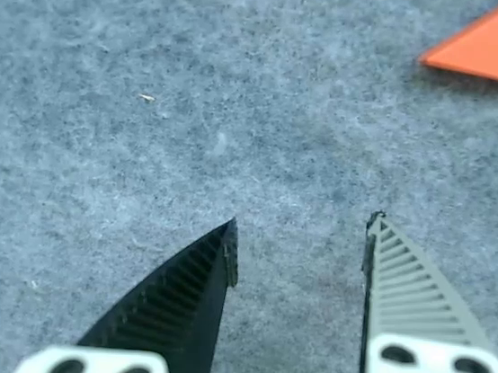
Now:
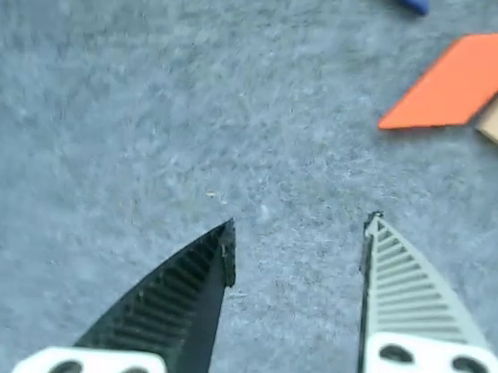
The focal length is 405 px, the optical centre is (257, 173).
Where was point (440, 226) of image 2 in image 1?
[450, 220]
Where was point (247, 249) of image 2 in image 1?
[183, 190]
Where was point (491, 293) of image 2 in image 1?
[479, 314]
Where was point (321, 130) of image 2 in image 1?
[336, 45]
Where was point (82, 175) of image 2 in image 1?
out of view
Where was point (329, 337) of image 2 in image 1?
[263, 325]
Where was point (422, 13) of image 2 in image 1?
out of view
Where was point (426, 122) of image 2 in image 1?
[493, 71]
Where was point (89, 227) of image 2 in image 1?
out of view
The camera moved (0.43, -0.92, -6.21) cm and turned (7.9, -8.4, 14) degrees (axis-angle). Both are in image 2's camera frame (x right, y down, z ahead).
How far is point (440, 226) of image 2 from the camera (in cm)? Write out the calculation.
Match in image 1: (450, 220)
Lens distortion: small
Without the rotation = (450, 220) rotated by (-7.9, 8.4, -14) degrees = (547, 222)
Disparity in x = 547 − 440 = 107 px
Pixels from centre = 547 − 257 = 290 px
Depth = (focal length × move right − pixels from centre × move ahead) / disparity = (405 × 0.43 − 290 × (-6.21)) / 107 = (174.15 − (-1800.9)) / 107 = 1975.05 / 107 = 18.5 cm
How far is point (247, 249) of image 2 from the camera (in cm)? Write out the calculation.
Match in image 1: (183, 190)
Lens distortion: small
Without the rotation = (183, 190) rotated by (-7.9, 8.4, -14) degrees = (255, 256)
Disparity in x = 255 − 247 = 8 px, too small to triangulate
Depth ≈ 20.0 cm
